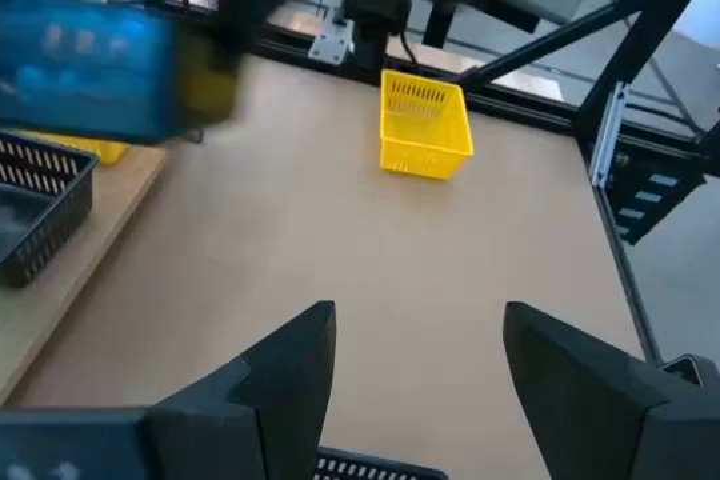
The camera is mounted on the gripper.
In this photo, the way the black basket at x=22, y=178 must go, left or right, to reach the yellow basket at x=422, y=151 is right.
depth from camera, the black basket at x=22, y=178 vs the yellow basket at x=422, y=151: closer
